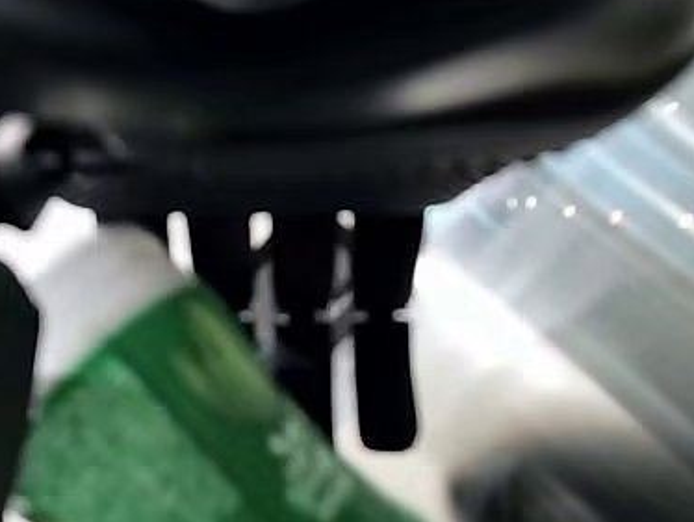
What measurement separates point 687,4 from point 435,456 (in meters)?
0.148

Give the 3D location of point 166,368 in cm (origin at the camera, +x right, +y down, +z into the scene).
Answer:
(-3.1, 1.8, 9.1)

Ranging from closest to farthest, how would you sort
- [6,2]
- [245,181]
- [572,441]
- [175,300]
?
[6,2], [245,181], [175,300], [572,441]

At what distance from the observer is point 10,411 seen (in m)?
0.069

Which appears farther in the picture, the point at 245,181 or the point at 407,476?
the point at 407,476

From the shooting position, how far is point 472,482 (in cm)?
17.1

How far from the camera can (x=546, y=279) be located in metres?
0.186

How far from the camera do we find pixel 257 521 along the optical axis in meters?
0.089

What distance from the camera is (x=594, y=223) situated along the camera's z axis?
7.32 inches

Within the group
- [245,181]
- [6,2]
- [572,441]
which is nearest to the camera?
[6,2]

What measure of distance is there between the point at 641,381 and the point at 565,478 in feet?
0.115

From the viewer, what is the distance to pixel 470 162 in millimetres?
67

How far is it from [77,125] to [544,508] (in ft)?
0.518

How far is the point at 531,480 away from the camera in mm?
167

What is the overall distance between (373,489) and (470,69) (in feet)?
0.259

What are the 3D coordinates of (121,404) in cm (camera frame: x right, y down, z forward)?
(-3.8, 2.4, 8.9)

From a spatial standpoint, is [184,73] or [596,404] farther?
[596,404]

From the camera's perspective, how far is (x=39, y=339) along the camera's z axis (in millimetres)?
72

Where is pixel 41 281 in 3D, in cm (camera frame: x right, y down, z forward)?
(-5.2, 0.3, 9.1)

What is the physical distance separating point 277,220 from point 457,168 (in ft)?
0.118

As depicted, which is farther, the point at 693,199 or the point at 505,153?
the point at 693,199

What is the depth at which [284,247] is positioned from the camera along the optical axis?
0.102 m

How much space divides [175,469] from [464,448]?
0.112 meters
